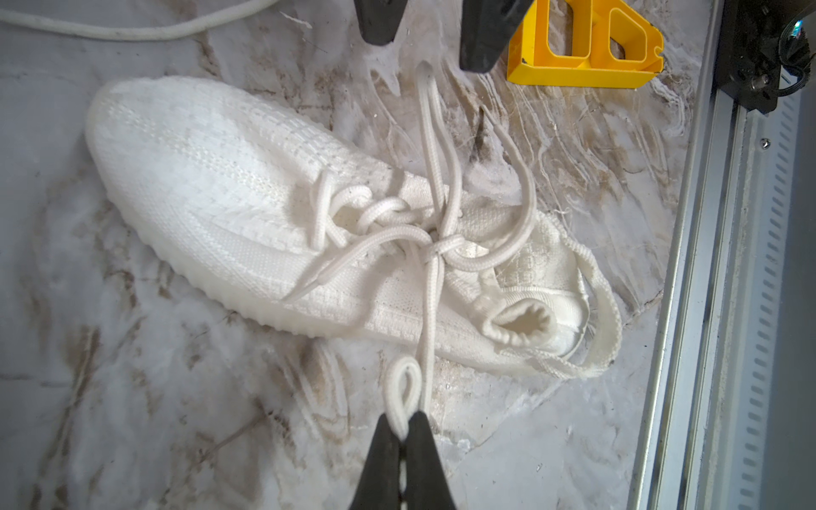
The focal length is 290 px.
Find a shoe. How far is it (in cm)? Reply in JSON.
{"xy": [324, 241], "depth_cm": 11.3}
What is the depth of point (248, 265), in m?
0.116
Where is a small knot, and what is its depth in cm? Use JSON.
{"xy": [451, 241], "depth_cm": 10.0}
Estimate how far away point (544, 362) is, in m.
0.121
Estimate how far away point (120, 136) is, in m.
0.108
